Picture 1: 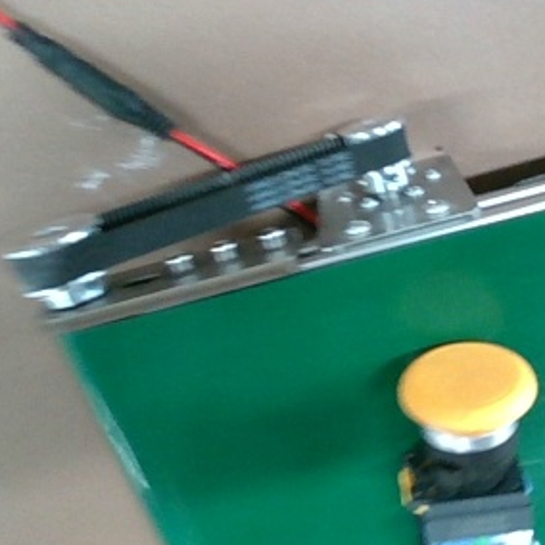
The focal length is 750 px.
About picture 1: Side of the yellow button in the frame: right.
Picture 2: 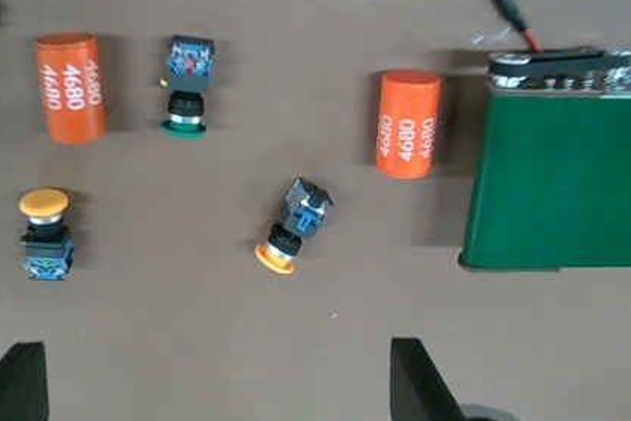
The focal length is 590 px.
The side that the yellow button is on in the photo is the left.
